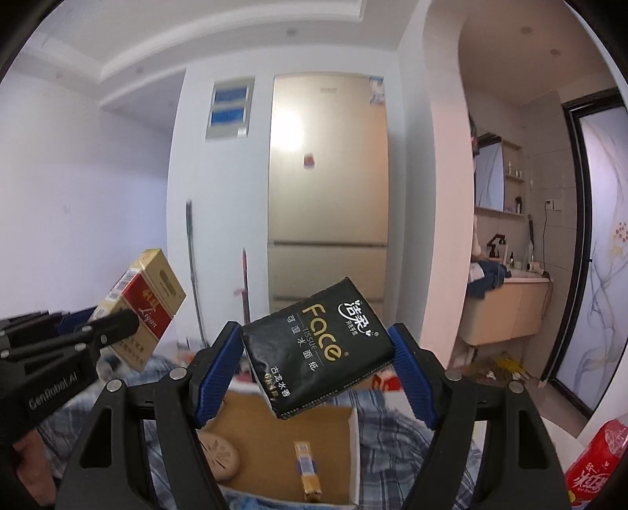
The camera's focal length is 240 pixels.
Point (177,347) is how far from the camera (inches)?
Roughly 67.3 in.
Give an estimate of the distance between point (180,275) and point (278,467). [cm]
Roughly 167.5 cm.
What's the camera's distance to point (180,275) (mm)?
Roughly 1616 mm.
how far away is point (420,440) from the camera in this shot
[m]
Roughly 0.245 m.
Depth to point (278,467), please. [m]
Roughly 0.244 m.
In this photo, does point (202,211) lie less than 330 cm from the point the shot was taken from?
Yes.
